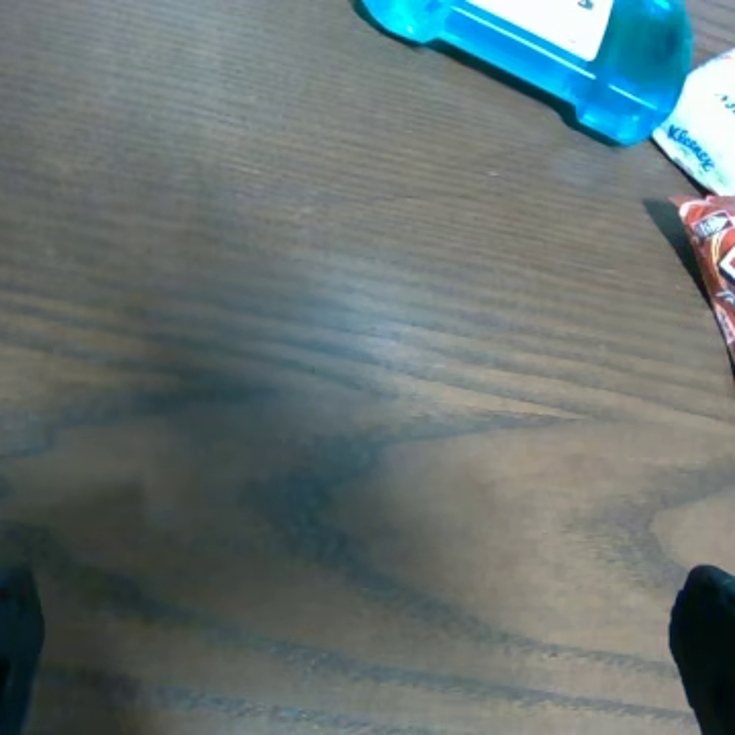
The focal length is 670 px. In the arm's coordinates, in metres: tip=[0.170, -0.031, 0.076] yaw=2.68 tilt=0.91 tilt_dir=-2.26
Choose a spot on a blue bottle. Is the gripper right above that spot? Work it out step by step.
Blue bottle: pixel (599, 52)
Spot straight below the gripper: (256, 629)
Offset right in the picture ≈ 0.112 m
Offset up in the picture ≈ 0.204 m
Picture right, in the arm's axes = (cos(yaw), sin(yaw)) = (cos(2.68), sin(2.68)) = (-0.895, 0.445)
Picture up, in the arm's axes = (-sin(yaw), cos(yaw)) = (-0.445, -0.895)
Move = offset right × picture right + offset up × picture up = 0.112 × (-0.895, 0.445) + 0.204 × (-0.445, -0.895) = (-0.191, -0.133) m
New position = tip + move = (0.170, -0.031) + (-0.191, -0.133) = (-0.021, -0.164) m
Length of the move = √((-0.191)² + (-0.133)²) = 0.233 m
Lined up (within 0.02 m)? 0.233 ≥ 0.02, so no
